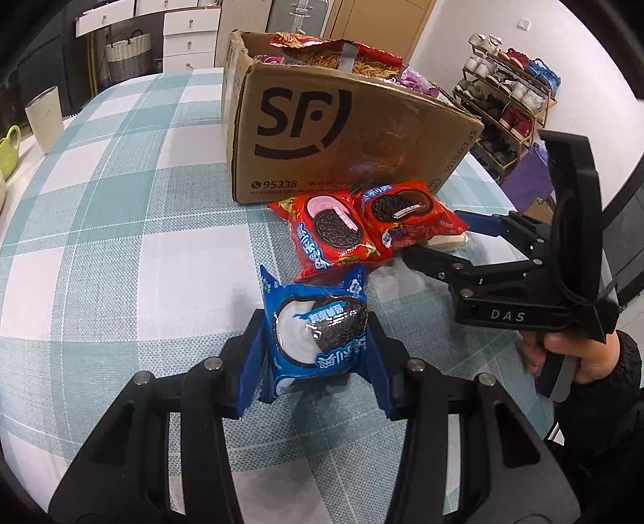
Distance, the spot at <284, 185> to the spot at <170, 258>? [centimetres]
11.5 centimetres.
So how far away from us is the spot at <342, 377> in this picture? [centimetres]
15.3 centimetres.
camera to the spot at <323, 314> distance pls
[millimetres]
104 millimetres.
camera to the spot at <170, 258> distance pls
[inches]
6.7 inches.
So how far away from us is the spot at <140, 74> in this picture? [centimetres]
121.2 centimetres.
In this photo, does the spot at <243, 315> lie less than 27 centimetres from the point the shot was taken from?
Yes.
